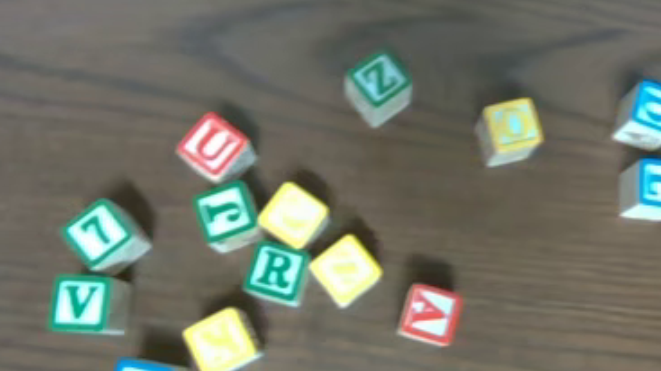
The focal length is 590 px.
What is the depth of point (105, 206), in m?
0.33
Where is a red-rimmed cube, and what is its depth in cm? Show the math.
Location: (215, 148)
Edge pixels: (193, 126), (240, 174)
Size in the image = sqrt((240 - 193)^2 + (174 - 126)^2) = 67 px
Real size: about 3.7 cm
Distance from the camera = focal length * real size / size in the image = 590 * 3.7 / 67 = 32.6 cm
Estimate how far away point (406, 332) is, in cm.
32.9
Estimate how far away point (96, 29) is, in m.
0.37
